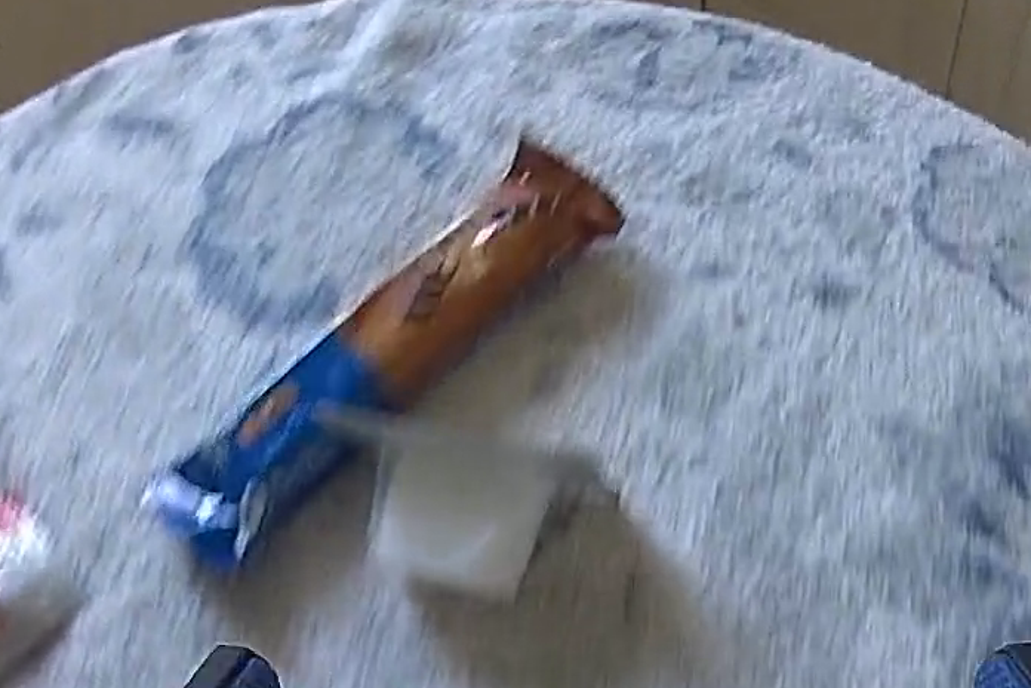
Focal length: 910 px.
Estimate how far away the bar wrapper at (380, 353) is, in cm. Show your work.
Actual size: about 2.1 cm
Edge pixels: (347, 317), (418, 395)
Size in the image = sqrt((418 - 347)^2 + (395 - 317)^2) = 105 px
Depth = focal length * actual size / size in the image = 910 * 2.1 / 105 = 18.2 cm
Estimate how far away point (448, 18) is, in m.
0.247
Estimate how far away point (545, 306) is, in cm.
18.7
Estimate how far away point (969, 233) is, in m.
0.191
